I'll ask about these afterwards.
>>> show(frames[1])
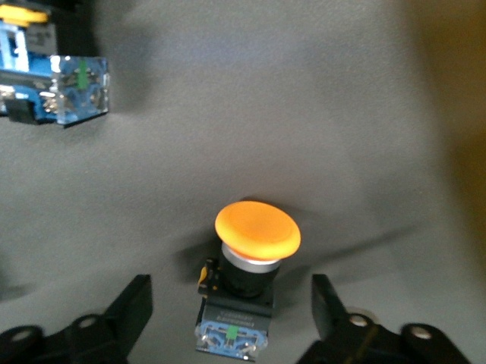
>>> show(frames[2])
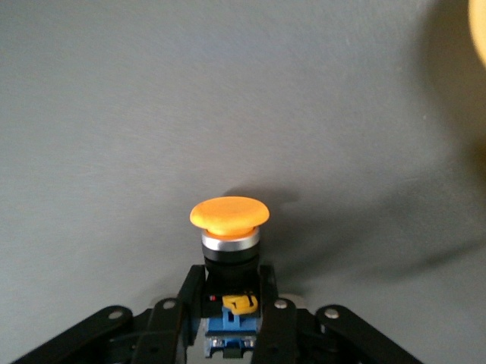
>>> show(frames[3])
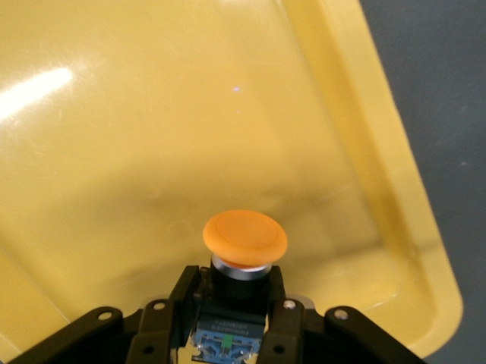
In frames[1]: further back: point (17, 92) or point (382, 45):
point (382, 45)
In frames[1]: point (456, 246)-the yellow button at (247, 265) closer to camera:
the yellow button at (247, 265)
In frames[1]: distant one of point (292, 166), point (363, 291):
point (363, 291)
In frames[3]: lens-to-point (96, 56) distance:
14.9 cm
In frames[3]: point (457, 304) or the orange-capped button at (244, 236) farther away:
point (457, 304)
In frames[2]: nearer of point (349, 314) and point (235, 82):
point (349, 314)
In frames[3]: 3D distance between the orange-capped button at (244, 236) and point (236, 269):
1.5 cm
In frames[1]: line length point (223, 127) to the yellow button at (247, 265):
6.4 cm
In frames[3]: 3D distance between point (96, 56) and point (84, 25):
1.5 cm
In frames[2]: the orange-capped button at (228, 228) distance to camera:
13.5 cm
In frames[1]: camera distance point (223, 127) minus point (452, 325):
-4.1 cm
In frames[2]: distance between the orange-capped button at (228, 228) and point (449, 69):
12.0 cm
